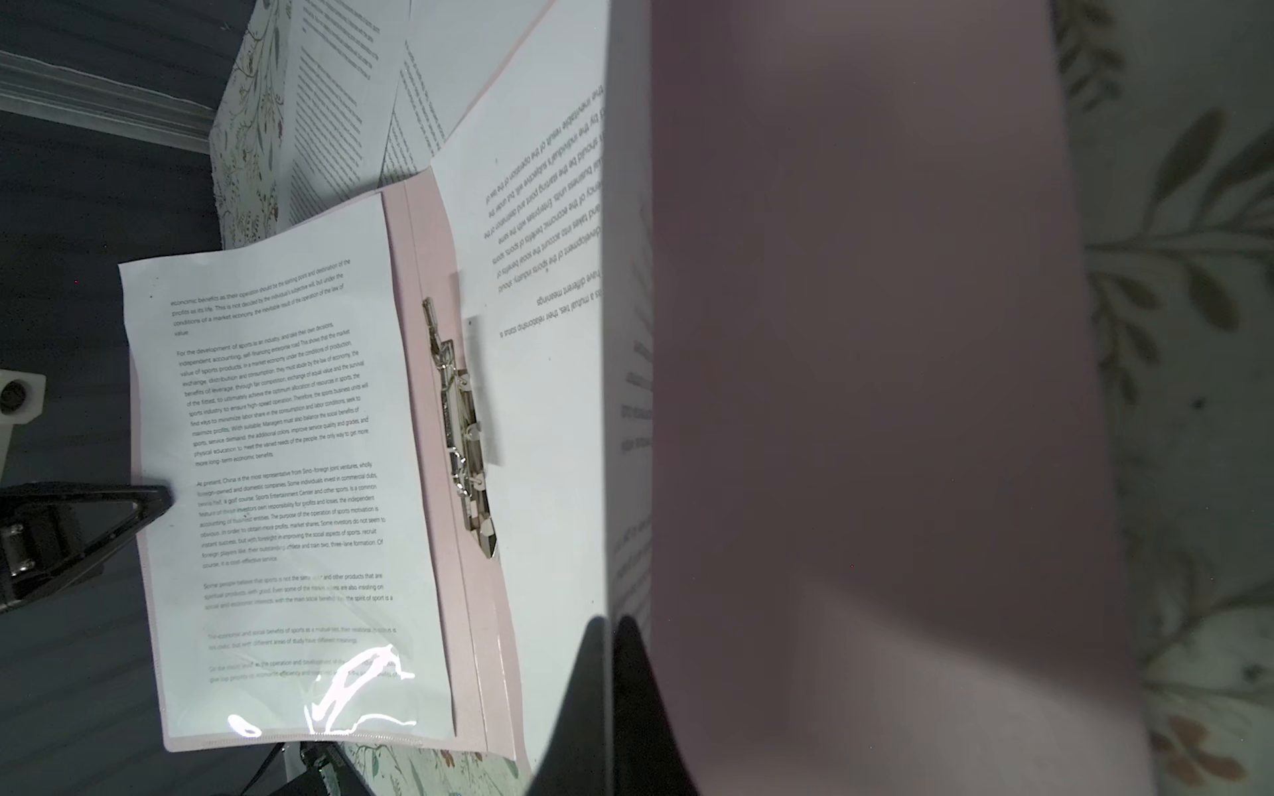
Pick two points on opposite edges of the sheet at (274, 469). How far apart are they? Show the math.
Actual size ≈ 29.9 cm
Endpoints: (245, 248), (310, 733)
Size in pixels = sqrt((310 - 245)^2 + (733 - 248)^2) = 489 px
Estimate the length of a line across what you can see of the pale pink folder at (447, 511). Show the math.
Actual size ≈ 30.6 cm
Endpoints: (415, 176), (470, 750)
Size in pixels = sqrt((470 - 415)^2 + (750 - 176)^2) = 577 px
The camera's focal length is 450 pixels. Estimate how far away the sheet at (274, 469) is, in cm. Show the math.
Distance = focal length * actual size / size in pixels = 450 * 29.9 / 489 = 27.5 cm
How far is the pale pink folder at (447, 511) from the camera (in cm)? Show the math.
Distance = focal length * actual size / size in pixels = 450 * 30.6 / 577 = 23.9 cm
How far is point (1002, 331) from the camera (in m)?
0.10
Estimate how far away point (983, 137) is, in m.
0.09
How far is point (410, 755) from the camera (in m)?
0.34
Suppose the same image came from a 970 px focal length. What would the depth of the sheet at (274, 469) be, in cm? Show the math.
Distance = focal length * actual size / size in pixels = 970 * 29.9 / 489 = 59.3 cm
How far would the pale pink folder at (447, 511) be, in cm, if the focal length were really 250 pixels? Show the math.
Distance = focal length * actual size / size in pixels = 250 * 30.6 / 577 = 13.3 cm
